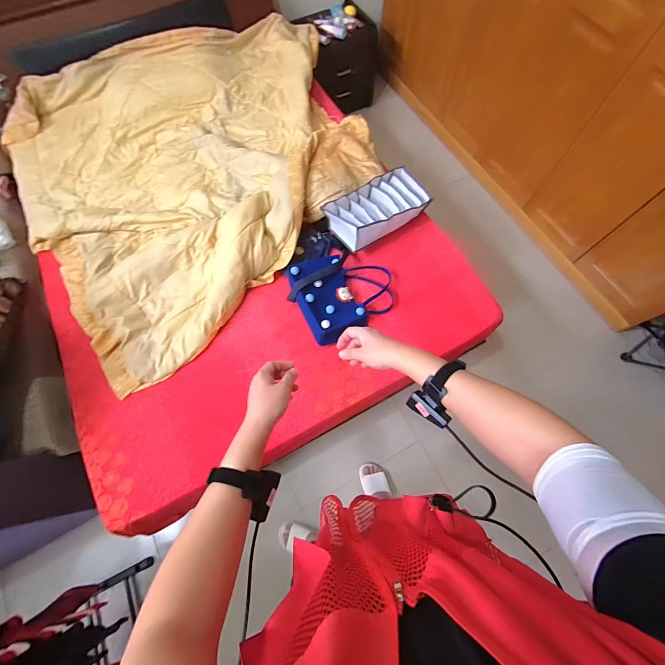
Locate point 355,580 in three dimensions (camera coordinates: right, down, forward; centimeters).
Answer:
(2.6, 27.7, 35.2)

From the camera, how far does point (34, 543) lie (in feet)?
4.417

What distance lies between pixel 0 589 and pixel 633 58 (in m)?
3.258

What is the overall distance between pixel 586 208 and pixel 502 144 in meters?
0.607

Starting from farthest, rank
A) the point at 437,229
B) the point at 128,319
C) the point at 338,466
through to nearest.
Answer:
the point at 338,466 > the point at 437,229 > the point at 128,319

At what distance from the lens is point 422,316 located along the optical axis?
116.7 cm

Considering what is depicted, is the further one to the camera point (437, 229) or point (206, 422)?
point (437, 229)

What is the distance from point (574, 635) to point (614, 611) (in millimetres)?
64

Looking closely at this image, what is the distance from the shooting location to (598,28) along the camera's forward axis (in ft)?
4.080

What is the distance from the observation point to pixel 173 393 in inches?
42.83

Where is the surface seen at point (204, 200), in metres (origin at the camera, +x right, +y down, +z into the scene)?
(-0.555, -0.574, 1.362)

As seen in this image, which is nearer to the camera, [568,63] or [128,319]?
[128,319]

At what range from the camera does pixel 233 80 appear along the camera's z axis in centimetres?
169.3

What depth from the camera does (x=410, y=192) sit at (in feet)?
3.995

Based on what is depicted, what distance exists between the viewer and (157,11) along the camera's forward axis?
183.4 cm

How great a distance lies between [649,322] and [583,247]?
1.732ft

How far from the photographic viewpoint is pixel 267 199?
128.0 centimetres

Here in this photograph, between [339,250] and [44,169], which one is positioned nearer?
[339,250]

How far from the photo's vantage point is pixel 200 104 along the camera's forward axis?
5.344 feet

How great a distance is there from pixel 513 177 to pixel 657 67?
0.707 meters

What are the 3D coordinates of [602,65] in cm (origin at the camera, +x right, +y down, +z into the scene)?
(110.2, -108.9, 128.4)

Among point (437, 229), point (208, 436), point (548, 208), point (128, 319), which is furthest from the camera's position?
point (548, 208)

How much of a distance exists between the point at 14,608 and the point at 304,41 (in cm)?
300.2
